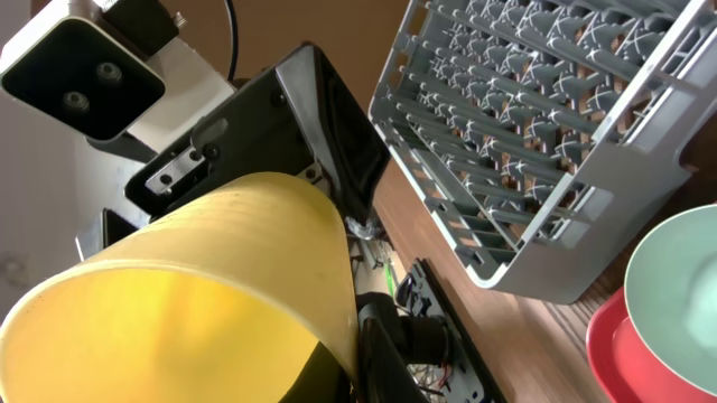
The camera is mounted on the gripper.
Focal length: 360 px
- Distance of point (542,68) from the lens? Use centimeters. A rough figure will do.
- 42 centimeters
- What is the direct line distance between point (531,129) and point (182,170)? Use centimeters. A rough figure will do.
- 39 centimeters
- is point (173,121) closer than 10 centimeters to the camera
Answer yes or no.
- no
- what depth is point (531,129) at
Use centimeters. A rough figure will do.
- 43 centimeters
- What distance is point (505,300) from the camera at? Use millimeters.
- 439 millimeters
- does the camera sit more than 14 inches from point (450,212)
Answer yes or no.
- yes
